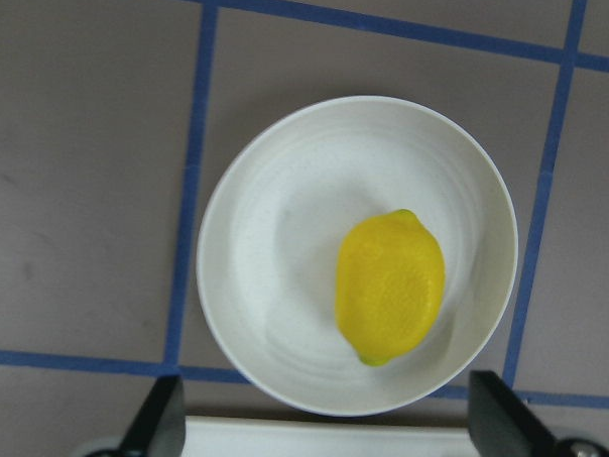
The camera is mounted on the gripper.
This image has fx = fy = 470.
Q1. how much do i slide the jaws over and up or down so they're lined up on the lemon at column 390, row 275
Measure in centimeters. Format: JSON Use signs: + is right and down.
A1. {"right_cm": 4.4, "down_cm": -1.4}

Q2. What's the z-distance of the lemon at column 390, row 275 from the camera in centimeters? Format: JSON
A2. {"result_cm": 25.6}

